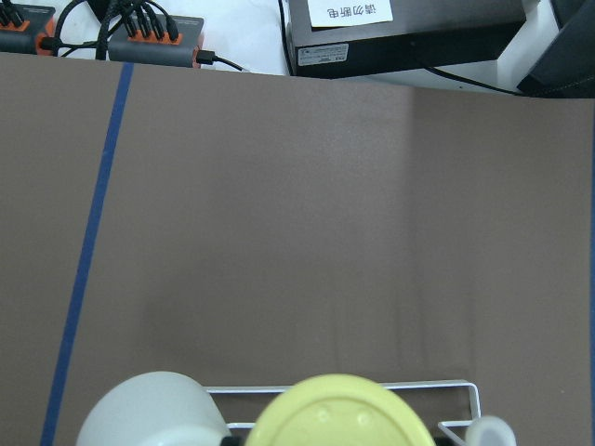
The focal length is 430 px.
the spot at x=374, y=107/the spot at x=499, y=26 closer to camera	The spot at x=374, y=107.
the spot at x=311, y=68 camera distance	45.1 cm.
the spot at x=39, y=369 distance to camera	32.7 cm.
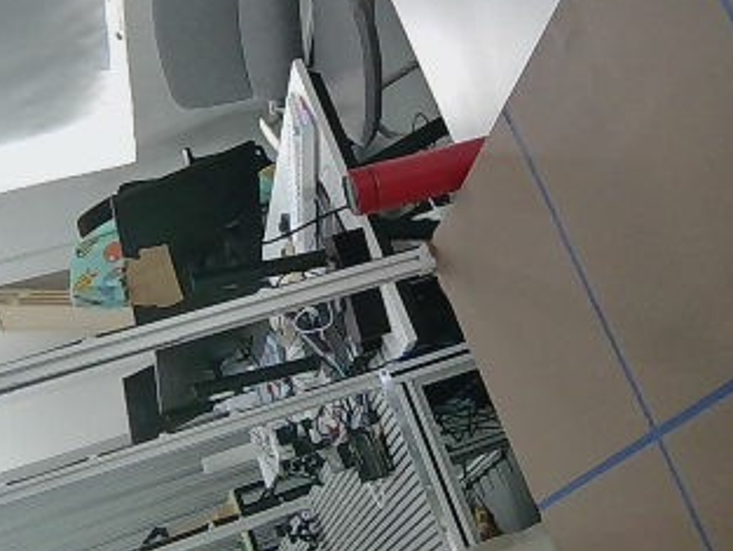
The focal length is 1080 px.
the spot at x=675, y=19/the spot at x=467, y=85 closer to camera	The spot at x=675, y=19.
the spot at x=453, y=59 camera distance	157.3 cm.
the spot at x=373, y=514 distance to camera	251.4 cm.
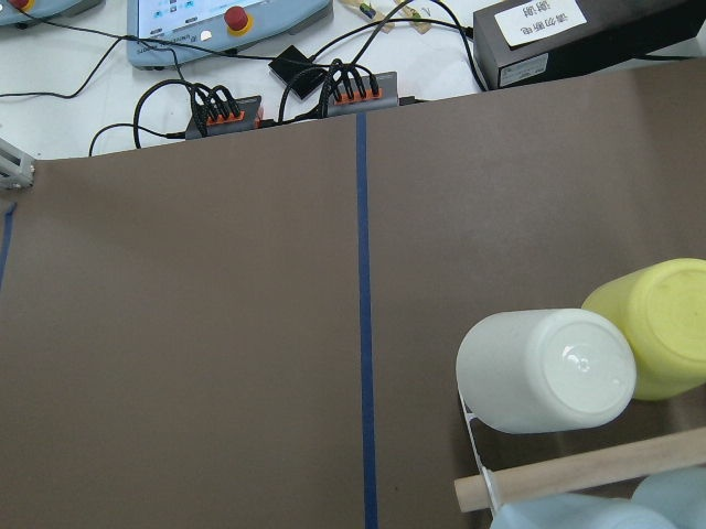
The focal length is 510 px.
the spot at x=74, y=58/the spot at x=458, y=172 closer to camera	The spot at x=458, y=172.
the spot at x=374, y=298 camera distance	44.4 cm.
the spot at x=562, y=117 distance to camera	45.4 cm.
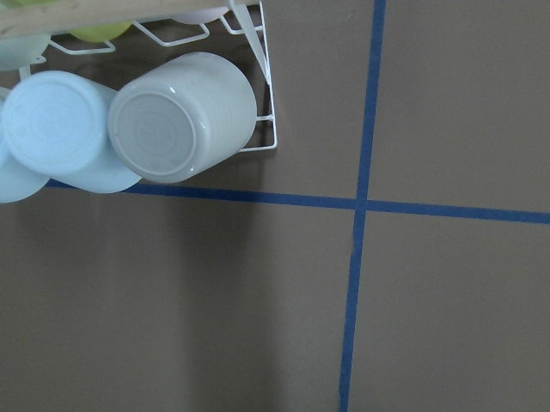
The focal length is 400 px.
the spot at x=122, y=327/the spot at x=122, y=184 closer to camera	The spot at x=122, y=184.
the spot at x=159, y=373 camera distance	38.9 cm.
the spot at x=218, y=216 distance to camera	37.2 cm.
